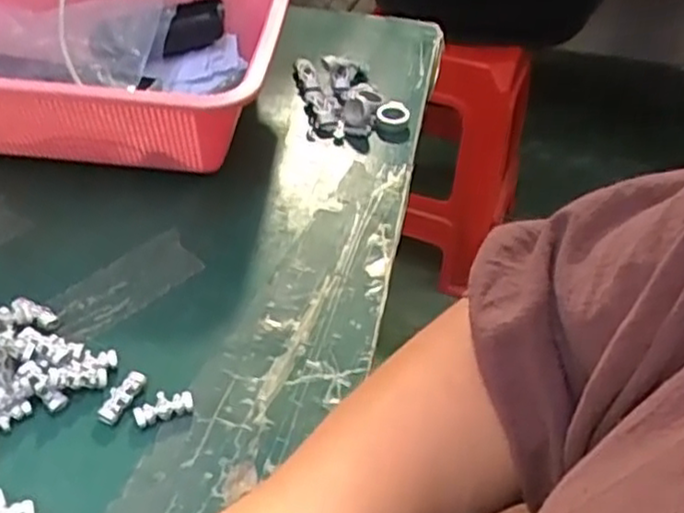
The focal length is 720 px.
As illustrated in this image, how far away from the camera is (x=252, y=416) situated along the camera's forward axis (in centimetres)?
36.5

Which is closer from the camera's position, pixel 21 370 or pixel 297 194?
pixel 21 370

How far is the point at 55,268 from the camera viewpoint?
1.411ft

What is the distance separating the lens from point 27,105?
44.3 cm

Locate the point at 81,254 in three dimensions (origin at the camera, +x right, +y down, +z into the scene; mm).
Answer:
(-163, -1, 437)

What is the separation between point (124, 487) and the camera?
333mm

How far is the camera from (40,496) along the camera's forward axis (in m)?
0.327

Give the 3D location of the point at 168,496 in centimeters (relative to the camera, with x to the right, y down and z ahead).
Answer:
(-8.2, 11.3, 33.2)

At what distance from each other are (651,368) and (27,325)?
31.1cm

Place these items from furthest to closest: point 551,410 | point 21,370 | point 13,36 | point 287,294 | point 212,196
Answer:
point 13,36, point 212,196, point 287,294, point 21,370, point 551,410

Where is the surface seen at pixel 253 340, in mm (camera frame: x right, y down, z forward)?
(-50, 47, 404)

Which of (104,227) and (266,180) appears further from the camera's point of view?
(266,180)

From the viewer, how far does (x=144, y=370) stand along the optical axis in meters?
0.379

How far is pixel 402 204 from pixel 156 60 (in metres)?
0.219

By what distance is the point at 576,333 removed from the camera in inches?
11.56

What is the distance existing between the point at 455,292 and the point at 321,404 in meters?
1.109

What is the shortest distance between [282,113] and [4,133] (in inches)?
8.20

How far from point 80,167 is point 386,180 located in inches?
8.63

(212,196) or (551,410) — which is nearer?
(551,410)

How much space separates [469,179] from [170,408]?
1.053 metres

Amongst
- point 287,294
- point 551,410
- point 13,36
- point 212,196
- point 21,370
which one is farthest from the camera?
point 13,36

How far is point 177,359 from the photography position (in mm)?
388

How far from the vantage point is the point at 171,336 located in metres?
0.402
